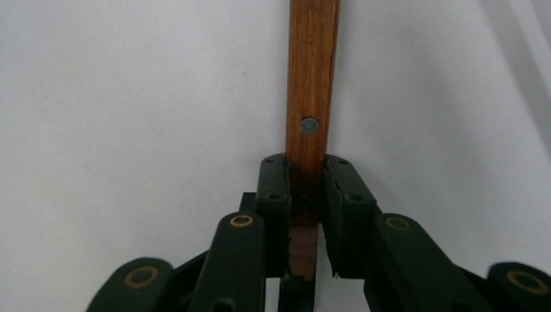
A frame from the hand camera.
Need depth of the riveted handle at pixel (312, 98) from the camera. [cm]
8

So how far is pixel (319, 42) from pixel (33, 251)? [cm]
13

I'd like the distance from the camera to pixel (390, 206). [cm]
11

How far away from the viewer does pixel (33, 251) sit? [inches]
4

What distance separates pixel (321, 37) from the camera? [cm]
7

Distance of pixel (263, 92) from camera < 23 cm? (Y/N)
Y

